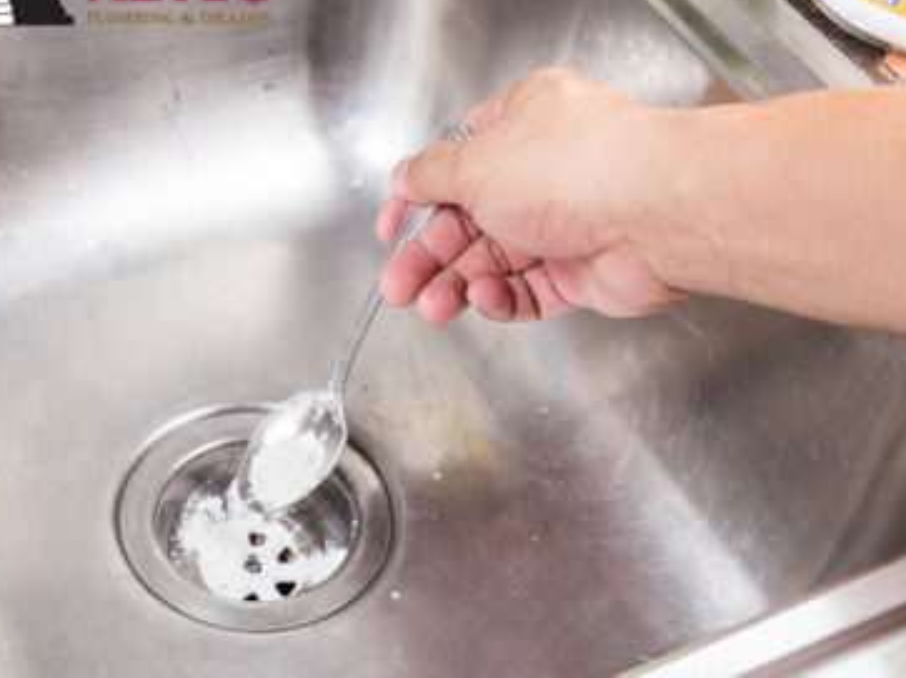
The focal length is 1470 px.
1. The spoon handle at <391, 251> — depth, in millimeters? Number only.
558
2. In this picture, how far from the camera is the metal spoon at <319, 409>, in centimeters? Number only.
55.8
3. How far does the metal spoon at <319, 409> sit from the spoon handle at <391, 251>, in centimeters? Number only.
6.6
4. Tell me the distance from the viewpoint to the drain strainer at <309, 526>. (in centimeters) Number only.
55.4
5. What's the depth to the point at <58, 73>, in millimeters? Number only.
580
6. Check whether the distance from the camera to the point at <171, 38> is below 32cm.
no
